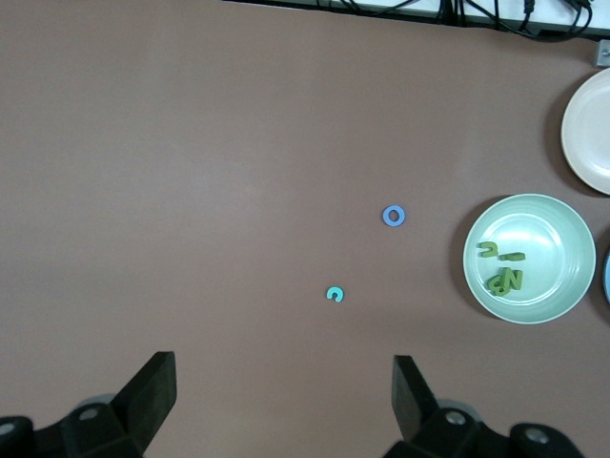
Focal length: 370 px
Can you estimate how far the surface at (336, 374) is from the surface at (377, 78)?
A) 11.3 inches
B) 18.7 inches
B) 18.7 inches
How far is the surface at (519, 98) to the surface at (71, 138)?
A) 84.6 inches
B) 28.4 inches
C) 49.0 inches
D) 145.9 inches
B) 28.4 inches
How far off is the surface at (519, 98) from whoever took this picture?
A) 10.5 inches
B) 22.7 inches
B) 22.7 inches
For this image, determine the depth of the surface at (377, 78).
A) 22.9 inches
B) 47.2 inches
A) 22.9 inches
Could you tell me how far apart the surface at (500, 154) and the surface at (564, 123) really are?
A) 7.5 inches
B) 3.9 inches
B) 3.9 inches
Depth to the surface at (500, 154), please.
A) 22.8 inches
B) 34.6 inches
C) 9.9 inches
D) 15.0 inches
A) 22.8 inches
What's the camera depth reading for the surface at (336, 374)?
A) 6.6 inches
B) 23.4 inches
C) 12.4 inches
B) 23.4 inches
